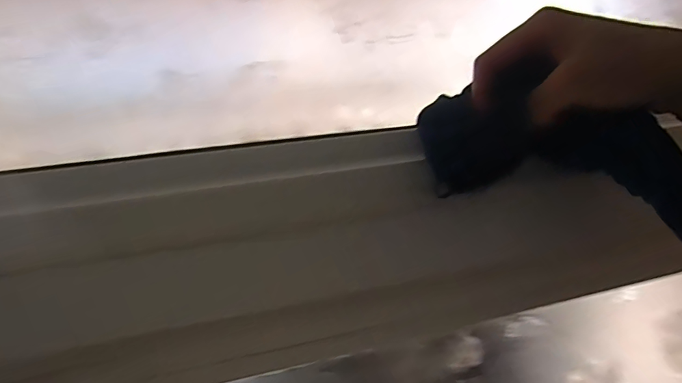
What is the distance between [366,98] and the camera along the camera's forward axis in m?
0.36

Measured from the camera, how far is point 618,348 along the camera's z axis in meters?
0.40

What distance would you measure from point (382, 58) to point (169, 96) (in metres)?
0.17

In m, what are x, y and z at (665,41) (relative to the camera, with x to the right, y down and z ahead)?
(0.181, -0.084, 0.262)

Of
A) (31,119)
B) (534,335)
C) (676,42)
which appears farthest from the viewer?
(534,335)

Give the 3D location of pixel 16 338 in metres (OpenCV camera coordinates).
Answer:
(-0.184, 0.083, 0.252)

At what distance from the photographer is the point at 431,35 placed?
0.38m

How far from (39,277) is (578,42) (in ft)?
1.12

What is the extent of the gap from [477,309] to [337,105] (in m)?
0.19

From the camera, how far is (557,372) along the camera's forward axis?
38.3cm

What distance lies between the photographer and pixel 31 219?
247 mm

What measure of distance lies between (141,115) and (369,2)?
19.8cm

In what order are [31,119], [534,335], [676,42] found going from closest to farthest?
[676,42] → [31,119] → [534,335]

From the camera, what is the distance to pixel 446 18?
0.39 m

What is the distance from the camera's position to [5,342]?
0.823 ft

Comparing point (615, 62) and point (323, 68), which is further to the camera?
point (323, 68)

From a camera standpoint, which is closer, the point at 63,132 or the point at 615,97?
the point at 615,97

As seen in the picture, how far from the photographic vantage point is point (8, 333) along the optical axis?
9.89 inches

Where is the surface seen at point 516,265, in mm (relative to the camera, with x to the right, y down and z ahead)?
(133, 56, 349)

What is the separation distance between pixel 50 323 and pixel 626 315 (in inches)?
17.45

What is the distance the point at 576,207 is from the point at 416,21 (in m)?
0.19

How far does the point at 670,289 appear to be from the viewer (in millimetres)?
414
